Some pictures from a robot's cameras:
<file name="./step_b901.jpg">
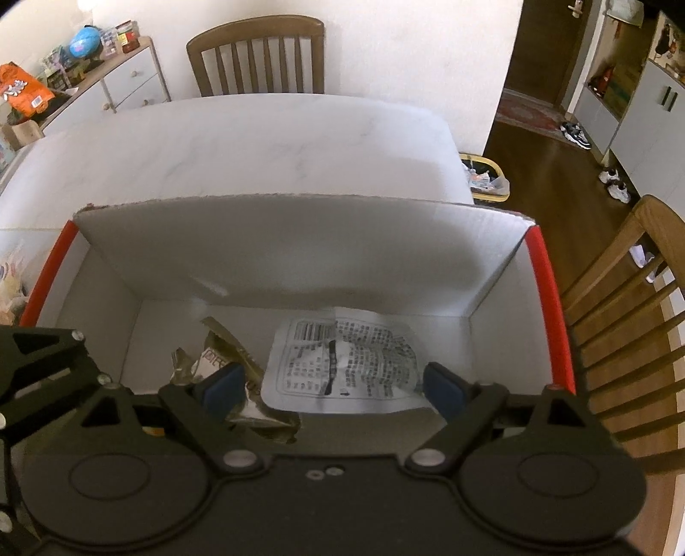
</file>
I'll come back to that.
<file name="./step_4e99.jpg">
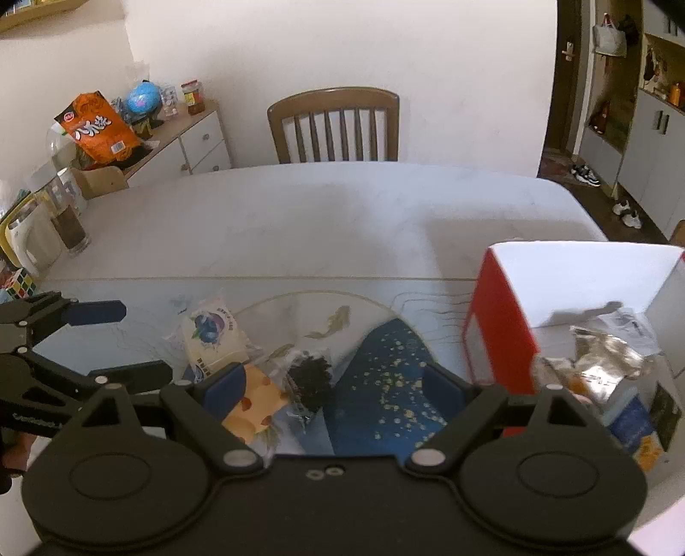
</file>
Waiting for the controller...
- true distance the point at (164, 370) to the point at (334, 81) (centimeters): 111.6
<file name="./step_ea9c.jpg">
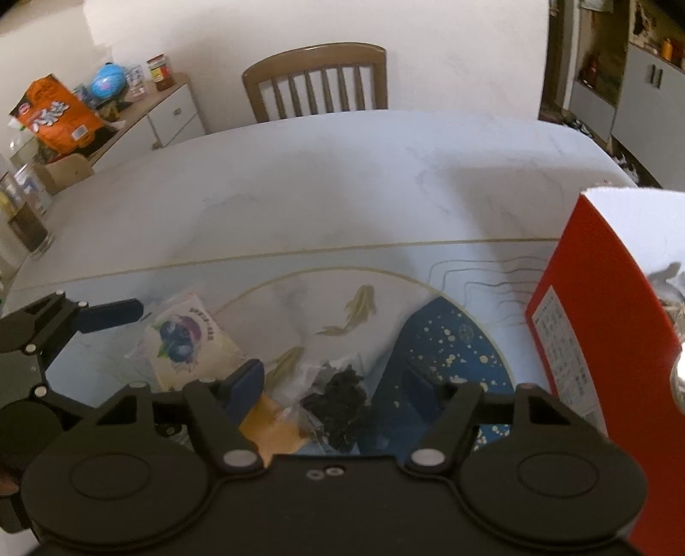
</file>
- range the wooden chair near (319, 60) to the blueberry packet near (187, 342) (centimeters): 98.1
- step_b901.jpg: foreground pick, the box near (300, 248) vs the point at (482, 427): point at (482, 427)
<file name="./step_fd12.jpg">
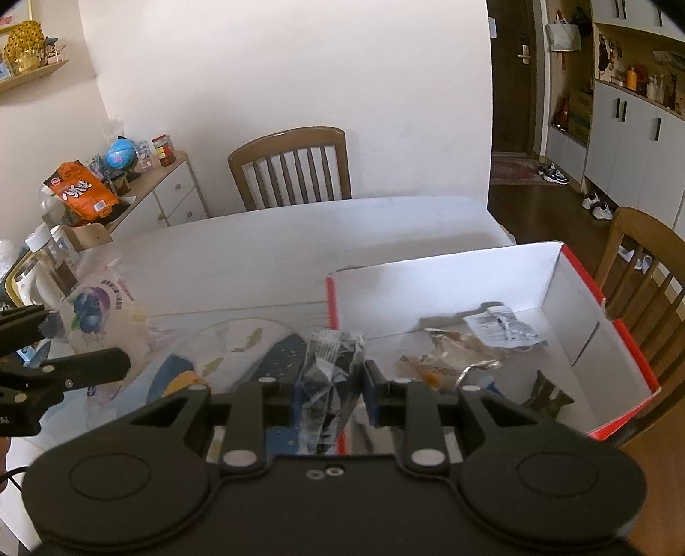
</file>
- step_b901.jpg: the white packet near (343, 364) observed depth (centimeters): 16.5
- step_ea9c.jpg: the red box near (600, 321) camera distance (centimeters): 11.8
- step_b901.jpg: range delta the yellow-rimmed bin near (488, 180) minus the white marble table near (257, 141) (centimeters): 63.5
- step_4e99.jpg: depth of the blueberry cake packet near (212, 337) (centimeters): 26.0
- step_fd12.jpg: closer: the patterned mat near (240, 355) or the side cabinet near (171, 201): patterned mat
